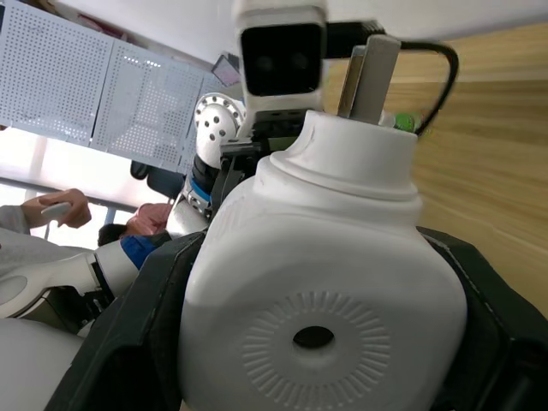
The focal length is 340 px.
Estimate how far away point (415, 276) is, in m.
0.063
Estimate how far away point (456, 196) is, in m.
0.349
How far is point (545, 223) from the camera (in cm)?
26.8
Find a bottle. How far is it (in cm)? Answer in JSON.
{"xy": [322, 306], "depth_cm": 6.5}
